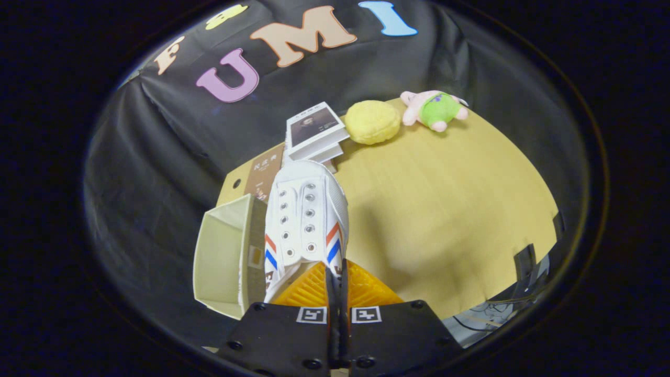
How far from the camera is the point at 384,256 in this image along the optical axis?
30.2 cm

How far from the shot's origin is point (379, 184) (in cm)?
39.9

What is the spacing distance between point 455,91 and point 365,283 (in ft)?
3.279

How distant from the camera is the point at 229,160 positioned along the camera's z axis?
0.896 meters

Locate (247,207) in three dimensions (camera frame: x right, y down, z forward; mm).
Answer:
(-160, 25, 271)

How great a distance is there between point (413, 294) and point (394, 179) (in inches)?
11.41

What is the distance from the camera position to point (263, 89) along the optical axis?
591 mm

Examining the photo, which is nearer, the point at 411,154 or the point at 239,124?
the point at 411,154

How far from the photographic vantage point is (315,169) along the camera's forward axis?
0.184 m

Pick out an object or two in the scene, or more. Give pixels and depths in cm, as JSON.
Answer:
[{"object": "white shoe", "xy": [306, 215], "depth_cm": 15.6}, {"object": "wooden table", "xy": [450, 209], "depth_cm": 29.4}, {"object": "open cream storage box", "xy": [222, 256], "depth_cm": 33.3}, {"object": "round yellow plush", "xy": [372, 121], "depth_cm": 40.9}]

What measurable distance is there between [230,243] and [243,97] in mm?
747

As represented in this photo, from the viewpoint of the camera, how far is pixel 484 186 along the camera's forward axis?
0.280 m

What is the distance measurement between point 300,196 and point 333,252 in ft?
0.233

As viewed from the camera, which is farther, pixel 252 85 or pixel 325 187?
pixel 252 85

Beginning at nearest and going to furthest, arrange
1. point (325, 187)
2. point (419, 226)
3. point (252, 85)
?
1. point (325, 187)
2. point (419, 226)
3. point (252, 85)

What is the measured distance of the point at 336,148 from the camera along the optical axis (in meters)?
0.431

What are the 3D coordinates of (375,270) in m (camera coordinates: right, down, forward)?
(0.069, 0.165, 0.292)

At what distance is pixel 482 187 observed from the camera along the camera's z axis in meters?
0.281
